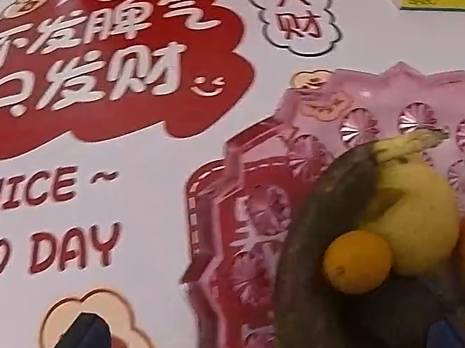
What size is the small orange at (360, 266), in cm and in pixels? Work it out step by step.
True span: about 3.0 cm
Endpoints: (342, 234), (373, 289)
Apparent span = sqrt((373 - 342)^2 + (289 - 234)^2) = 63 px
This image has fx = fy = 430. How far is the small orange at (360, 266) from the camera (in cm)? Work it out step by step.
Depth = focal length * true span / apparent span = 430 * 3.0 / 63 = 20.5 cm
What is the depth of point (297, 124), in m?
0.250
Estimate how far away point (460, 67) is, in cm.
37.1
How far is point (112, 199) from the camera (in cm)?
29.3
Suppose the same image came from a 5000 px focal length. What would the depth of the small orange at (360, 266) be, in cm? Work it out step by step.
Depth = focal length * true span / apparent span = 5000 * 3.0 / 63 = 238.1 cm
